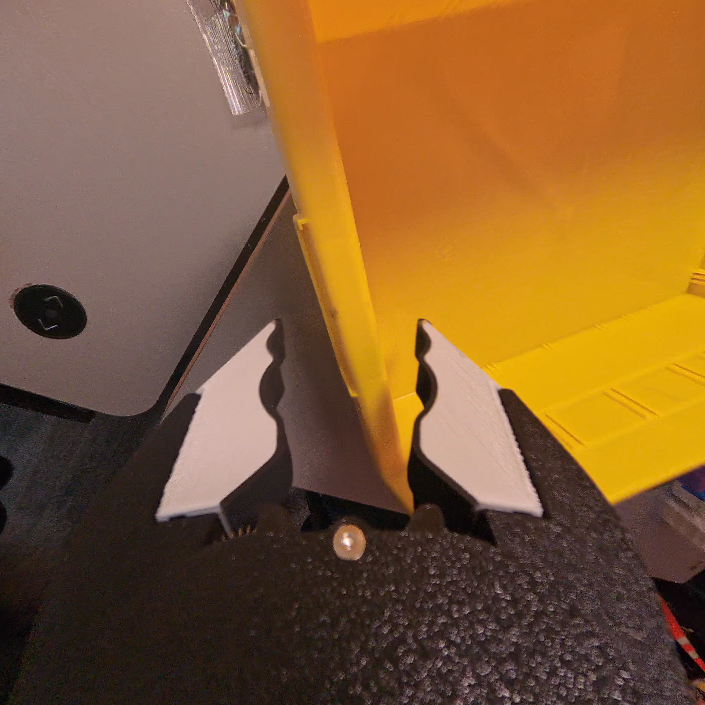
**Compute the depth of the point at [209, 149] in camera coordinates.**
Close to 6.6 inches.

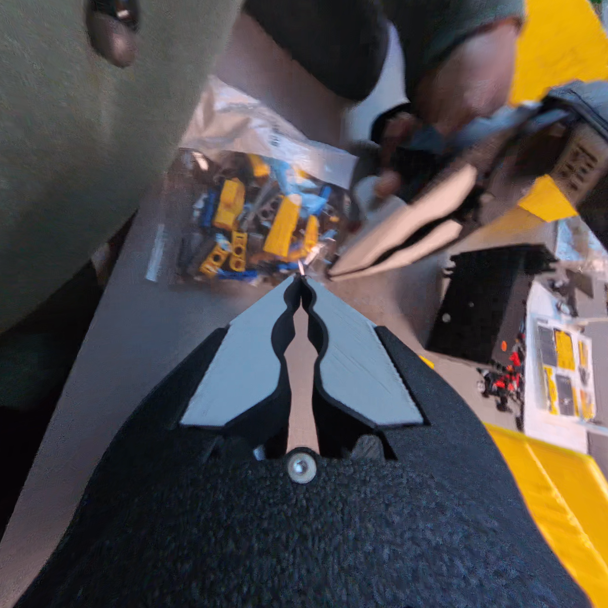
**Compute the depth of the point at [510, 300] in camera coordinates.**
Close to 7.6 inches.

